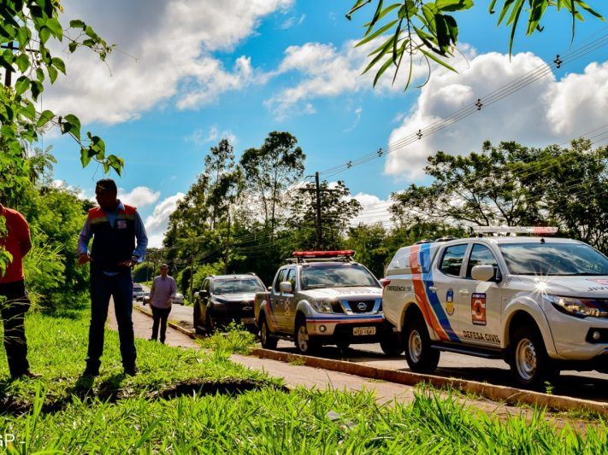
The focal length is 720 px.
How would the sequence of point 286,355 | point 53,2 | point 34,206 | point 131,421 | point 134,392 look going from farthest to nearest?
1. point 34,206
2. point 286,355
3. point 134,392
4. point 131,421
5. point 53,2

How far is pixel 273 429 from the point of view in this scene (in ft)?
12.1

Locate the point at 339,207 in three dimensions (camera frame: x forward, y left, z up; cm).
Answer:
(7061, -345, 193)

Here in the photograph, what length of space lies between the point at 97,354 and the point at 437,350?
15.5 feet

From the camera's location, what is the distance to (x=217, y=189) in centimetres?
6692

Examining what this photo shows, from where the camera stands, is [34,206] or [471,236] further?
[34,206]

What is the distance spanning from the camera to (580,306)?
732 cm

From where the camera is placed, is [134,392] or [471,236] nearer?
[134,392]

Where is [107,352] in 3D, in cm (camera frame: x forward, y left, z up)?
(922, 252, -160)

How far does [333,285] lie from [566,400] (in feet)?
27.9

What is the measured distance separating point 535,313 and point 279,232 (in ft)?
211

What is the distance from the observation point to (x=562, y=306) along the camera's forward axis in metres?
7.37

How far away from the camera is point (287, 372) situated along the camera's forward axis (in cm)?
931

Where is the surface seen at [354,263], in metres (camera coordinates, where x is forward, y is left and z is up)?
(15.41, -1.08, -0.77)

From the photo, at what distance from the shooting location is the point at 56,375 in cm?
653

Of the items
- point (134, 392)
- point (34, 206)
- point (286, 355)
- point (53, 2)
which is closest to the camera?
point (53, 2)

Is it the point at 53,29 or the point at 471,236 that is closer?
the point at 53,29

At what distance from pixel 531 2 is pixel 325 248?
67239 mm

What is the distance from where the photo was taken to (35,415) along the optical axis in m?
3.27

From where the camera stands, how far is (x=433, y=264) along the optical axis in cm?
1001

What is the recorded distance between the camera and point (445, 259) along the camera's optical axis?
9.88m

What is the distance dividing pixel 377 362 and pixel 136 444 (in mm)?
9264

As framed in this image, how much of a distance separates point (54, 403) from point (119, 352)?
145 inches
